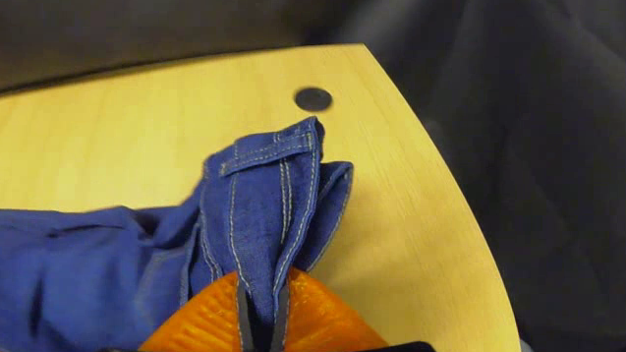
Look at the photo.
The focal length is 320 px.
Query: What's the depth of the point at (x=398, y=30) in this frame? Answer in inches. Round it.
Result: 18
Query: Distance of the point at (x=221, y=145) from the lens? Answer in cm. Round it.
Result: 28
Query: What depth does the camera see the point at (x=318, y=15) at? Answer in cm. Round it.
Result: 38
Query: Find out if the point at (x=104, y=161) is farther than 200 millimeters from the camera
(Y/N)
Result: Y
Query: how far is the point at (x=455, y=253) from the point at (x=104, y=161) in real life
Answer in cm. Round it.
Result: 33
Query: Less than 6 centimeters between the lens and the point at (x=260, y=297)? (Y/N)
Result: N
